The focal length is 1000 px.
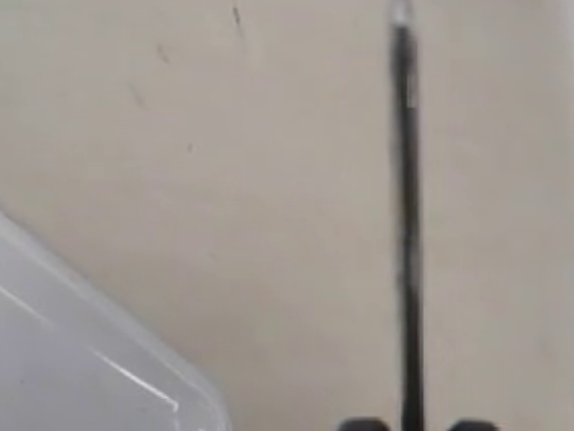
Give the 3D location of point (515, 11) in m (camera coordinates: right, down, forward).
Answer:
(0.179, -0.161, 0.770)

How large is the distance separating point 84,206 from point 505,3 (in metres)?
0.484

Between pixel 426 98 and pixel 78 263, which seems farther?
pixel 426 98

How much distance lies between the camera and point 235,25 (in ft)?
1.527

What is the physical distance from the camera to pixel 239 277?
427 mm

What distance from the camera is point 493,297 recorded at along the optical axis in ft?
2.043

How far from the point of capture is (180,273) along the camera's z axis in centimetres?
40.0

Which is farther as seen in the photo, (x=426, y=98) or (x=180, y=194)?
(x=426, y=98)

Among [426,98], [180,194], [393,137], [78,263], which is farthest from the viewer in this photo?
[426,98]

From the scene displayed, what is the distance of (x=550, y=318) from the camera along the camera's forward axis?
69.2 centimetres

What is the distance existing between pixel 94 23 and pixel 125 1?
2.2 centimetres

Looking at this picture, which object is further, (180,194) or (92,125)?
(180,194)

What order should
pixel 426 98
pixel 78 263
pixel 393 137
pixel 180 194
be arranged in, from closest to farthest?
1. pixel 78 263
2. pixel 180 194
3. pixel 393 137
4. pixel 426 98

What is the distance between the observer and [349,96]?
535mm

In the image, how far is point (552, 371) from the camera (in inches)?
26.59

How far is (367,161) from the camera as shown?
535mm

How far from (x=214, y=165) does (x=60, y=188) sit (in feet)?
0.278

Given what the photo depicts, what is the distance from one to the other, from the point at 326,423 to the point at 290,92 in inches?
6.27

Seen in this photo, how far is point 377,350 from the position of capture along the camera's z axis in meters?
0.501

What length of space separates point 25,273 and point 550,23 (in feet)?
2.019

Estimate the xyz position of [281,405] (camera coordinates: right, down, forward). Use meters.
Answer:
(-0.002, 0.082, 0.431)

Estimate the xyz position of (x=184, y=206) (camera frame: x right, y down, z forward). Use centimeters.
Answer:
(-4.1, -0.4, 41.0)

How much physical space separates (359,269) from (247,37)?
4.99 inches
